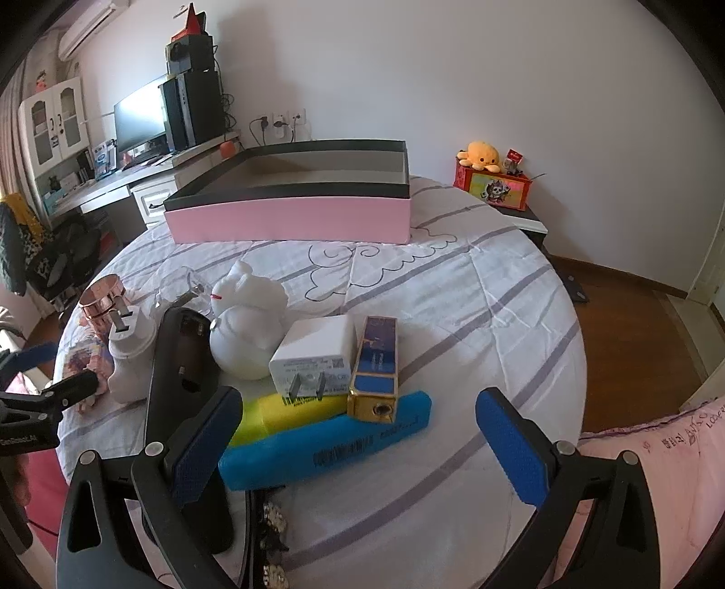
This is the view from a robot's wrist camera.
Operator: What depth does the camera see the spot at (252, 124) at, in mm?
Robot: Looks like 1106 mm.
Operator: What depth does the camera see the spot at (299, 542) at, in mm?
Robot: Looks like 88 mm.
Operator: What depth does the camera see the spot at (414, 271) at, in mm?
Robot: Looks like 222 mm.
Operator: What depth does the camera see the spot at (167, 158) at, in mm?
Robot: Looks like 813 mm.
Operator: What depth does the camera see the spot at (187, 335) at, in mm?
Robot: Looks like 147 mm.
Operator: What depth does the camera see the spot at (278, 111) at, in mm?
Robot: Looks like 1059 mm.
